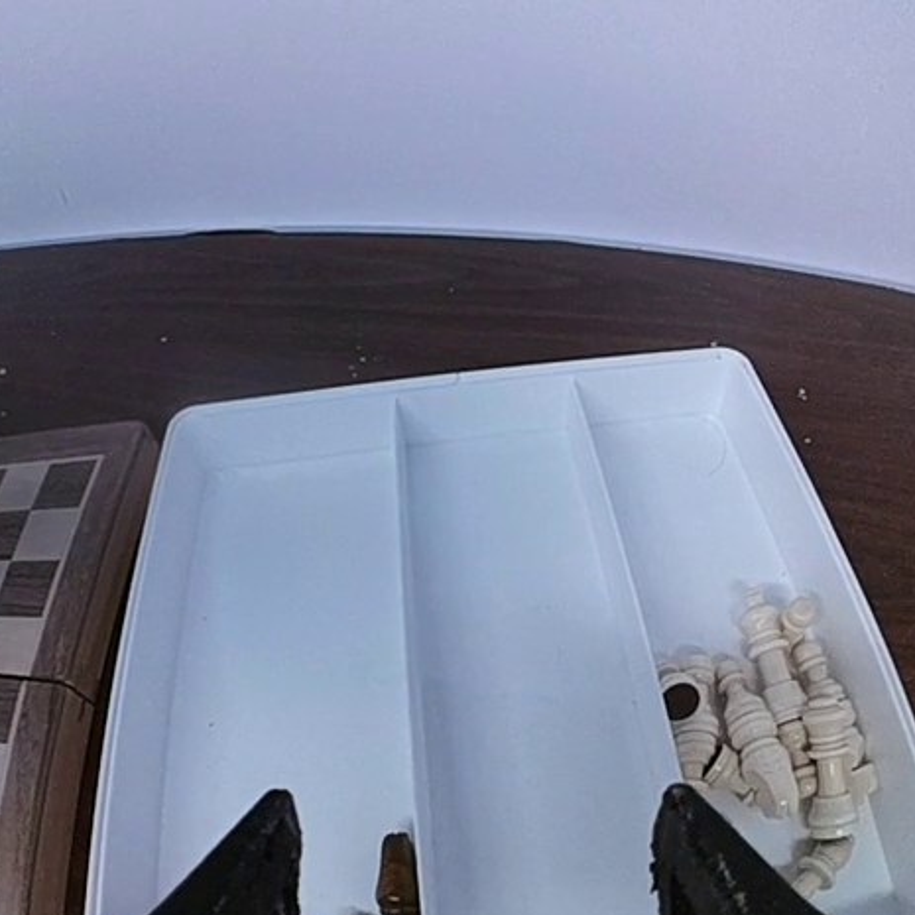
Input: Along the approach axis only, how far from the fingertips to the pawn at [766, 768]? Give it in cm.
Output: 7 centimeters in the pointing direction.
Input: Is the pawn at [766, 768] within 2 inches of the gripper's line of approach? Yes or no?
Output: no
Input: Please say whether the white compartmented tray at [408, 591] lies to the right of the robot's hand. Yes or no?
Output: no
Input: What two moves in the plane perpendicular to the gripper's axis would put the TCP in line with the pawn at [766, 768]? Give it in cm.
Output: The alignment correction needed for the pawn at [766, 768] in the tool frame is 9 centimeters to the right and 8 centimeters down.
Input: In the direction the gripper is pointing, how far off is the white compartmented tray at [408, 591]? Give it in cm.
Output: Estimated 15 centimeters.
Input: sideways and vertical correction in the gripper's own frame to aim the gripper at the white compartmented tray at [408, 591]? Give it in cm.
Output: It's 3 centimeters to the left and 6 centimeters down.
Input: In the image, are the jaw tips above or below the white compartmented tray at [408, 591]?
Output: In the image, the jaw tips are below the white compartmented tray at [408, 591].
